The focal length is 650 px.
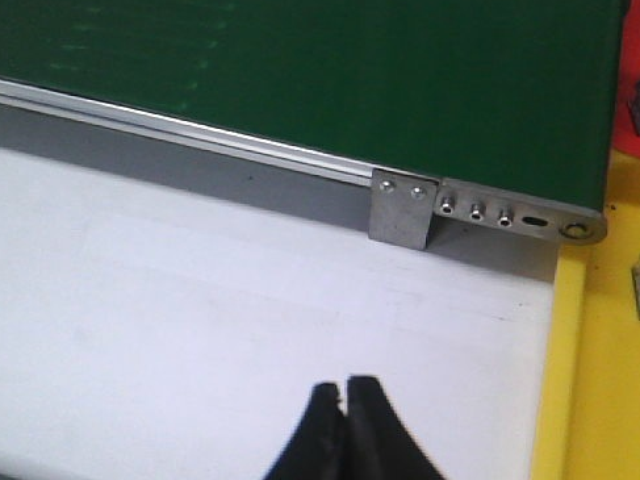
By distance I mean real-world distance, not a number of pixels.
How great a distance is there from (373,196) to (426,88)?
0.06 meters

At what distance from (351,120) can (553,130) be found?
10.1 centimetres

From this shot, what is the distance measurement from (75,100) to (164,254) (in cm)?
9.4

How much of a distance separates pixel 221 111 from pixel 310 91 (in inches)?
1.86

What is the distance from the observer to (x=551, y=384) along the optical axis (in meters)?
0.31

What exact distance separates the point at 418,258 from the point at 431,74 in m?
0.10

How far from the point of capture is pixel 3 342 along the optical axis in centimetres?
35.4

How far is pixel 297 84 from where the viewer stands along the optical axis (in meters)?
0.34

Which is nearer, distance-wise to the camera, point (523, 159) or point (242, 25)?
point (523, 159)

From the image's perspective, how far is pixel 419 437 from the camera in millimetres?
321

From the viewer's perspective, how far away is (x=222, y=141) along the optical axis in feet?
1.10

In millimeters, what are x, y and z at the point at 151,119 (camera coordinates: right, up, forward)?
(-86, 62, 336)

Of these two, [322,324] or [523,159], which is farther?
[322,324]

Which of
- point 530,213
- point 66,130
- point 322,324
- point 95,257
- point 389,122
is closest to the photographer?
point 530,213

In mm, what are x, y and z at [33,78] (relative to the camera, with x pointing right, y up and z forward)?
(-150, 85, 350)

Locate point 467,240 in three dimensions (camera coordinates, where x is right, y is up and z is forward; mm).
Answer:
(86, 0, 374)

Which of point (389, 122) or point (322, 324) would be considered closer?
point (389, 122)

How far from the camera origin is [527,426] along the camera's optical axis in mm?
321

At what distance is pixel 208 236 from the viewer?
0.38 meters

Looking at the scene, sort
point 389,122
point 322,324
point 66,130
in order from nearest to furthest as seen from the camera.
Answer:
point 389,122 < point 322,324 < point 66,130

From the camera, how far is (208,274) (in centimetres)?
36.9

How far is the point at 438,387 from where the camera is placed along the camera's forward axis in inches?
13.11

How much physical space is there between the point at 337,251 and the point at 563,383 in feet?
0.46
